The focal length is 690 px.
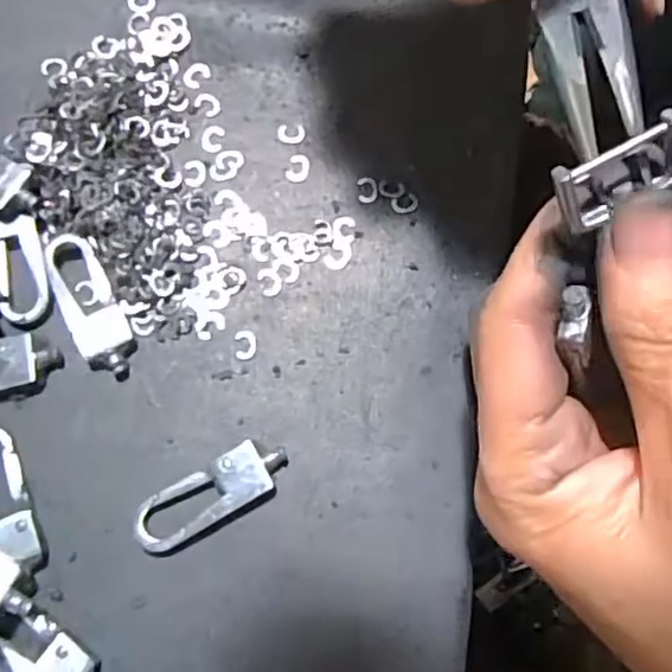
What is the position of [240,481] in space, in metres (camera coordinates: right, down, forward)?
(-0.026, 0.039, 0.184)

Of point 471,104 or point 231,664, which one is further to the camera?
point 471,104

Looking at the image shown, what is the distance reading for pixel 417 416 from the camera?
19.8cm

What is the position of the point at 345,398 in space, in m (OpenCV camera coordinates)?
(0.003, 0.018, 0.197)

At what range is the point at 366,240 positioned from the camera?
8.22 inches

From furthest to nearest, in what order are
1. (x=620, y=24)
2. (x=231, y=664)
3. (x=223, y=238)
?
1. (x=223, y=238)
2. (x=231, y=664)
3. (x=620, y=24)

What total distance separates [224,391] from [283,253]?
4.5 centimetres

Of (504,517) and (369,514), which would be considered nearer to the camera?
(504,517)

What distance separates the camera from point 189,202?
20.8 cm

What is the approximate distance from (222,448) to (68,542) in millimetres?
47

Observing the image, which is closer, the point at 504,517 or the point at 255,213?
the point at 504,517

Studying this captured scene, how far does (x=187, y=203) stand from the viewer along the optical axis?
0.208m

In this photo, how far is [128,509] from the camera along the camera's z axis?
0.186 m

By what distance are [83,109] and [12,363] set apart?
79 millimetres

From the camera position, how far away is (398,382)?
0.655 ft

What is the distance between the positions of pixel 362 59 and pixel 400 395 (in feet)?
0.352

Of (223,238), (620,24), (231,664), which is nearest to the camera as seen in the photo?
(620,24)

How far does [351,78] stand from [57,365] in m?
0.125

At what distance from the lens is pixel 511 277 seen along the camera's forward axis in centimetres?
15.5

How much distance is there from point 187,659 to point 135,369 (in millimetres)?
79

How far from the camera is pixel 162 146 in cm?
21.4

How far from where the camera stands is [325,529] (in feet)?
0.615

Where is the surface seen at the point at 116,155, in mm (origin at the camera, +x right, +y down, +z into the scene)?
(-65, -54, 206)
